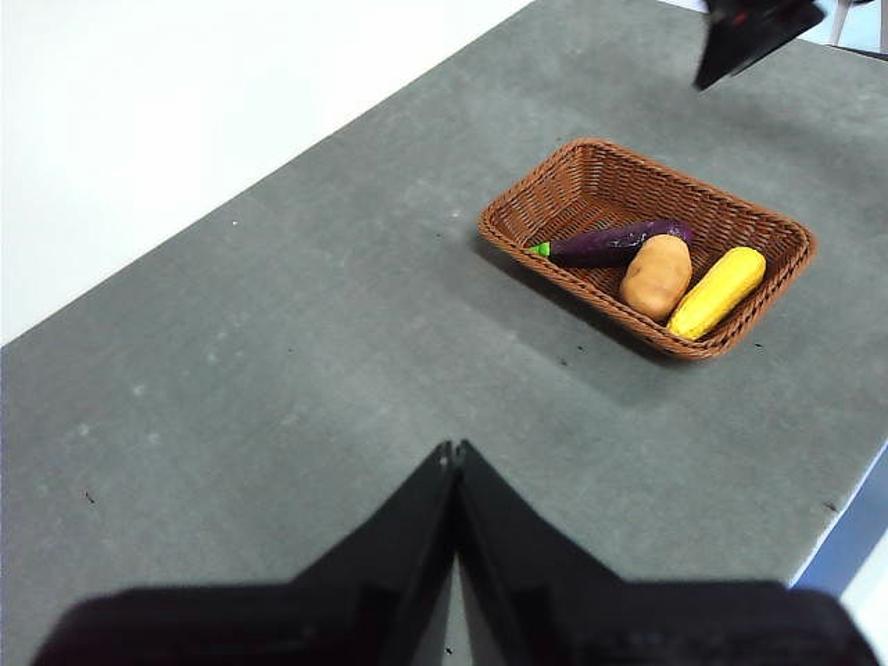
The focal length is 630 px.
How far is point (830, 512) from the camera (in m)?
0.498
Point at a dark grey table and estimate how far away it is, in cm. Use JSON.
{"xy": [348, 376], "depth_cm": 65.0}
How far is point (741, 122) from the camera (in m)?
0.802
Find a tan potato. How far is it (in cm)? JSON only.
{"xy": [655, 275], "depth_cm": 57.8}
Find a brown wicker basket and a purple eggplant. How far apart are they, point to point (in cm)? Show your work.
Brown wicker basket: pixel (777, 236), depth ≈ 60.5 cm
Purple eggplant: pixel (618, 243), depth ≈ 63.6 cm
Offset across the image ≈ 14.3 cm
Depth offset = 63.6 - 60.5 = 3.1 cm
Distance = √(offset across the image² + depth offset²) = √(14.3² + 3.1²) = 14.6 cm
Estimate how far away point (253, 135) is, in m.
0.845
